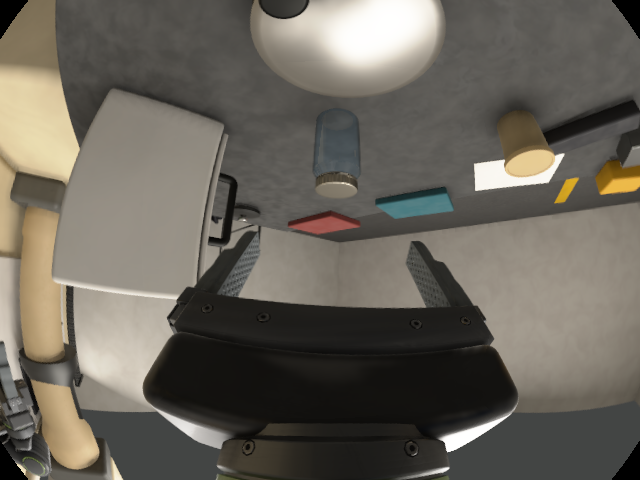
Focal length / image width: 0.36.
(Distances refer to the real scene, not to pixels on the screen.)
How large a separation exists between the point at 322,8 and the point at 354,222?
879mm

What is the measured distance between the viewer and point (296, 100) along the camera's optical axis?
0.32 m

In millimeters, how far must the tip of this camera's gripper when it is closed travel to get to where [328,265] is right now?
5514

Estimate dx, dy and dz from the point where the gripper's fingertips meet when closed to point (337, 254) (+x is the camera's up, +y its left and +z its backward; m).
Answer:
(-0.373, -0.446, -5.755)

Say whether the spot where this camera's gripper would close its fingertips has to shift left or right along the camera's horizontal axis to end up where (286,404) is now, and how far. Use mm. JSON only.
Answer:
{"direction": "left", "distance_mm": 18}

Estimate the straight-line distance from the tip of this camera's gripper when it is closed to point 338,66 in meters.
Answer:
0.18

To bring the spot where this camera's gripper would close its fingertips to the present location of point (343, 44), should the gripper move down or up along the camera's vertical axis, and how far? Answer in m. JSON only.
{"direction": "up", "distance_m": 0.182}

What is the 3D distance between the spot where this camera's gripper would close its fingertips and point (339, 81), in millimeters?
177

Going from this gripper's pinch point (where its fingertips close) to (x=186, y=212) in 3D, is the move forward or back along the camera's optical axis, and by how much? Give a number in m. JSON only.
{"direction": "forward", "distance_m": 0.142}

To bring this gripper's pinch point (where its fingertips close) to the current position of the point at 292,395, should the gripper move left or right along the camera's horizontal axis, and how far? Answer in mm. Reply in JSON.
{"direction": "left", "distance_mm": 17}

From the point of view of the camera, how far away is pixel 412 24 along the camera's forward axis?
118 mm

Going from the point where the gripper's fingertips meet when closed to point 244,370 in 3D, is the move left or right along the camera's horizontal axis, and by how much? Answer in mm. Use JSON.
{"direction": "left", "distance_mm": 30}

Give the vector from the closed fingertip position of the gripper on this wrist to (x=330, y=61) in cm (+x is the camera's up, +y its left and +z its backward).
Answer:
(17.9, 0.0, -1.0)

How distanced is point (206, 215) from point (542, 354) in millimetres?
4806

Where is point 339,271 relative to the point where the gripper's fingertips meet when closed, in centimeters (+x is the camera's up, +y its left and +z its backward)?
(-81.1, -49.5, -568.1)

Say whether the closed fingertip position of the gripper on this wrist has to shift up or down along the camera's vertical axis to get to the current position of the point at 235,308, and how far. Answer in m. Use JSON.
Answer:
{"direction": "down", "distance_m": 0.018}

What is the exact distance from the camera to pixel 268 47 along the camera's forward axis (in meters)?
0.15

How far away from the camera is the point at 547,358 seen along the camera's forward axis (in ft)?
6.80

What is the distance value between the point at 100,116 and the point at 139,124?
7.5 cm

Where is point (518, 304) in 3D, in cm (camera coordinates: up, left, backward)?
(-111.0, -341.6, -275.1)
